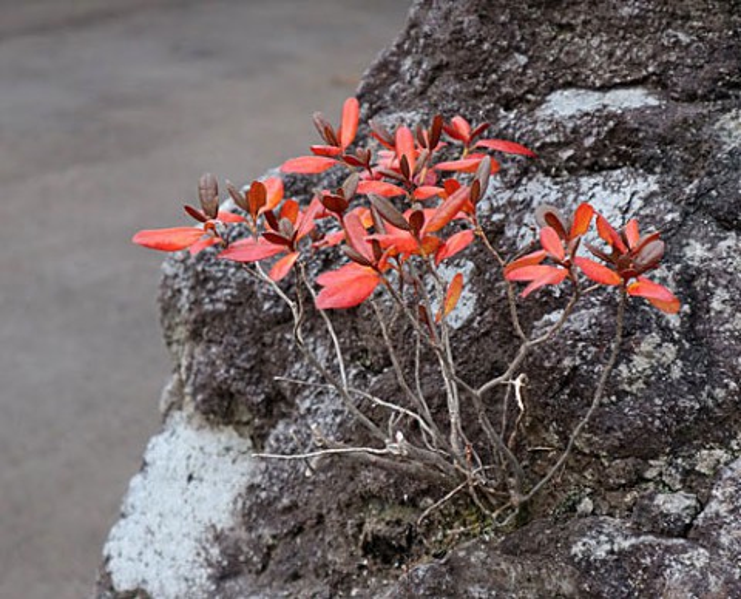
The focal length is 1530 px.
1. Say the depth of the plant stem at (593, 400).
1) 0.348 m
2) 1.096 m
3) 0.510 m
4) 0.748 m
4
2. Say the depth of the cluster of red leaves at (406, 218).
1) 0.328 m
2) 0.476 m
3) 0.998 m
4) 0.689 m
4
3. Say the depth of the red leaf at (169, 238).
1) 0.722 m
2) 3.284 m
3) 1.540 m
1
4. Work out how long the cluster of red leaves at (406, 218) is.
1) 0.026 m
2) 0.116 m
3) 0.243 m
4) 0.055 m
3
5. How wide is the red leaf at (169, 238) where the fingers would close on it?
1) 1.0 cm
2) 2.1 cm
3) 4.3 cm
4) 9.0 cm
1
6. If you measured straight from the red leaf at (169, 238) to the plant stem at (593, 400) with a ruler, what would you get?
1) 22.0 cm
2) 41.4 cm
1
